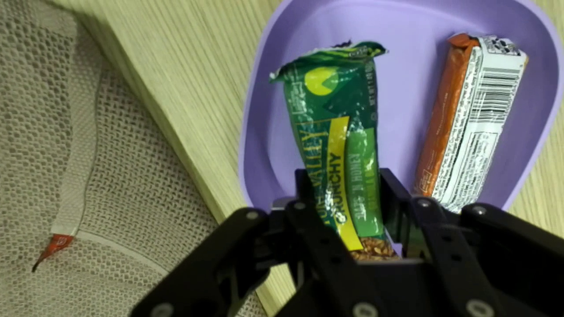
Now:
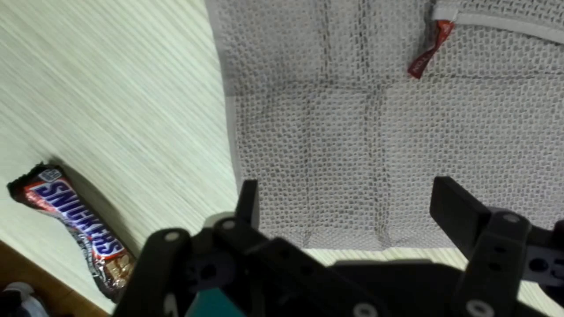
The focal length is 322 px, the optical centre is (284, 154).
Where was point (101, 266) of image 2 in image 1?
out of view
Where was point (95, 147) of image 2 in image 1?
out of view
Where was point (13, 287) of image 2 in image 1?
out of view
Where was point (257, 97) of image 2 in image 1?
out of view
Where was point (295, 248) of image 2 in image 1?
on the gripper
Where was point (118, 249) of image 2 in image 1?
out of view
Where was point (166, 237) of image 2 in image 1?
on the gripper
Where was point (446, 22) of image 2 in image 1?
[63, 235]
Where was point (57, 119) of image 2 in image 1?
out of view
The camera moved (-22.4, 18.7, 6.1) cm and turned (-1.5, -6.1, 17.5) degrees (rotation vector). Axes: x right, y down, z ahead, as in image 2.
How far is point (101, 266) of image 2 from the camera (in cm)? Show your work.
Match in image 1: out of view, so can't triangulate
Depth by eye ≈ 25.8 cm
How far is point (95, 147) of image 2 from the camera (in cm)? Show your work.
Match in image 1: out of view, so can't triangulate
Depth by eye ≈ 24.7 cm
